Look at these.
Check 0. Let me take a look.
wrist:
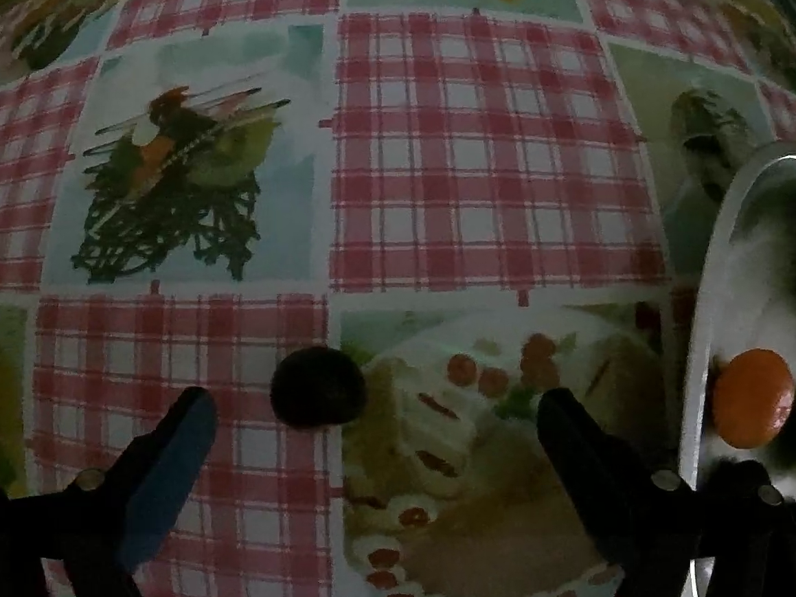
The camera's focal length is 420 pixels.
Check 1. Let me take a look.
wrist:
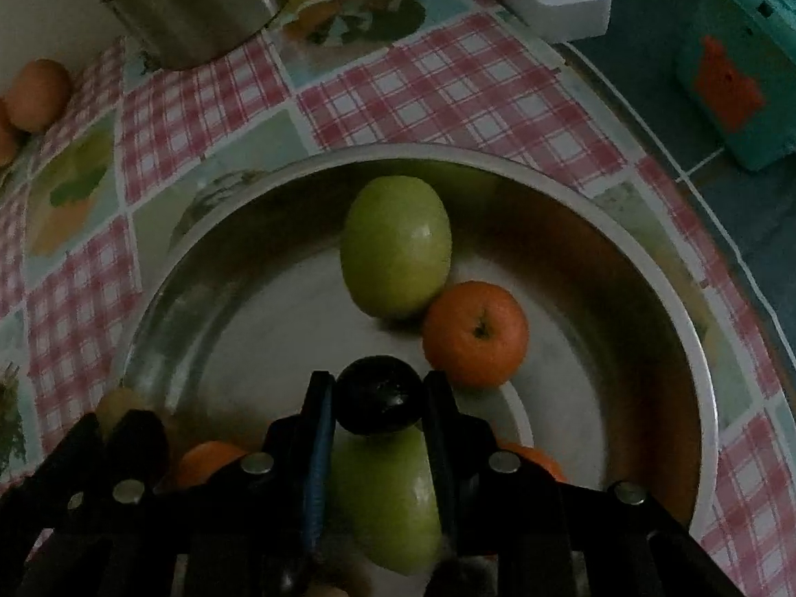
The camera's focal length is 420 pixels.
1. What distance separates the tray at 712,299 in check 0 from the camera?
roughly 0.096 m
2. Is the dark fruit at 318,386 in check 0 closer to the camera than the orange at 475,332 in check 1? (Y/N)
Y
